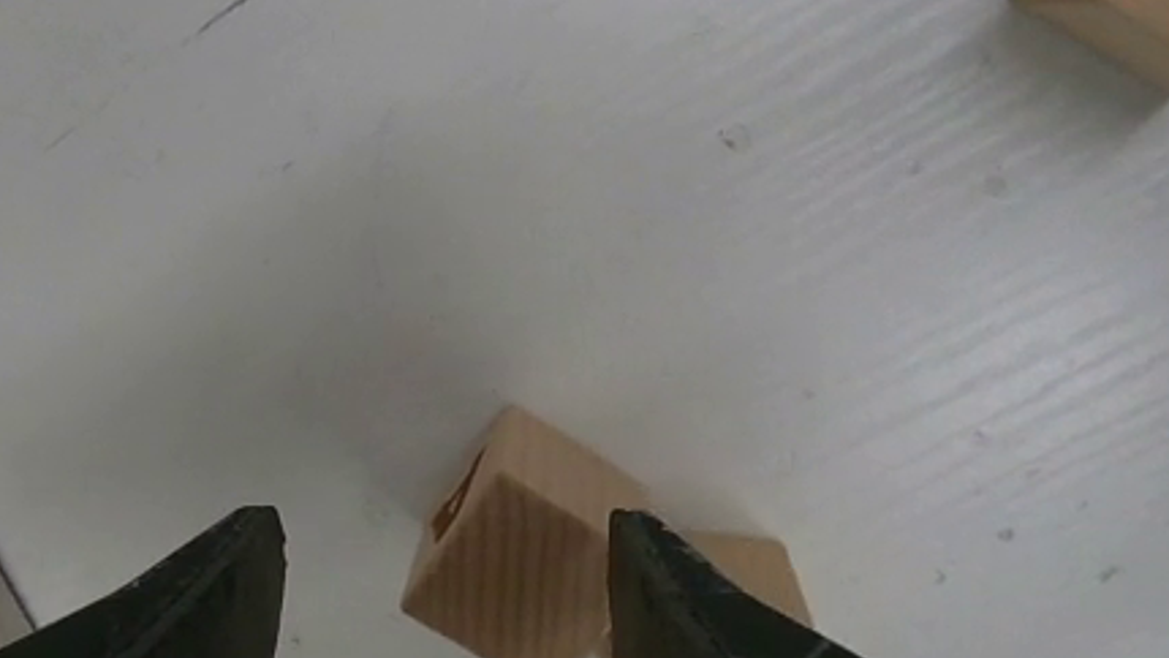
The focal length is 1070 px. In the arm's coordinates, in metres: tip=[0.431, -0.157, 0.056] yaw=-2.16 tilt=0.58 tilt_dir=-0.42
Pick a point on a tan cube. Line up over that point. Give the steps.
Tan cube: at (509, 583)
Spot straight below the gripper: (454, 477)
Error right in the image ≈ 0.010 m
Error up in the image ≈ -0.014 m
Image right, in the arm's axes = (cos(yaw), sin(yaw)) = (cos(-2.16), sin(-2.16)) = (-0.556, -0.831)
Image up, in the arm's axes = (-sin(yaw), cos(yaw)) = (0.831, -0.556)
Move = error right * image right + error up * image up = 0.010 * (-0.556, -0.831) + (-0.014) * (0.831, -0.556) = (-0.017, -0.001) m
Goal = tip + move = (0.431, -0.157) + (-0.017, -0.001) = (0.414, -0.158) m
Length of the move = sqrt((-0.017)^2 + (-0.001)^2) = 0.017 m
Already lined up (within 0.02 m)? 0.017 < 0.02, so yes
